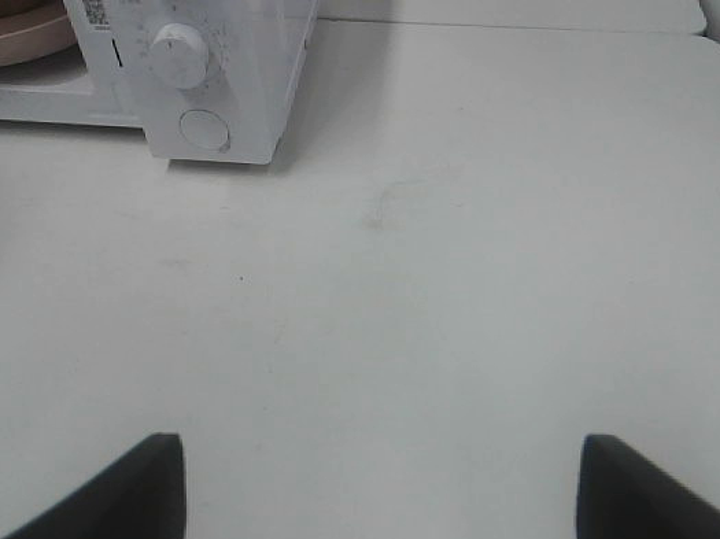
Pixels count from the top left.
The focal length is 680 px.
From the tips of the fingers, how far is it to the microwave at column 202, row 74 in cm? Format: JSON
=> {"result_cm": 38.6}
